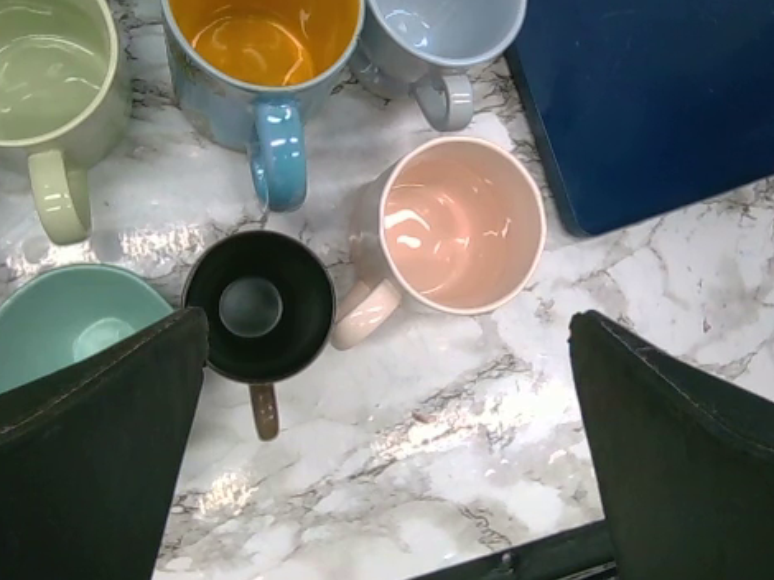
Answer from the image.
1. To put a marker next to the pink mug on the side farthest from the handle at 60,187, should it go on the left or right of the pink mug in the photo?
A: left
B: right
B
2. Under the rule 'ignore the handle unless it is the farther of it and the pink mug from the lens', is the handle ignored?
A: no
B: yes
B
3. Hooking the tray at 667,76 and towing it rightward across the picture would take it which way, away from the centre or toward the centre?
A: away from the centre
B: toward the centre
A
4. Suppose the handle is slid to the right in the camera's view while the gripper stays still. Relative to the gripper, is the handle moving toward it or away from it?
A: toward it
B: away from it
A
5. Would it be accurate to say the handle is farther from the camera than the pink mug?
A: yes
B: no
B
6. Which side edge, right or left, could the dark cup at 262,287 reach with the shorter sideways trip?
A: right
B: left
B
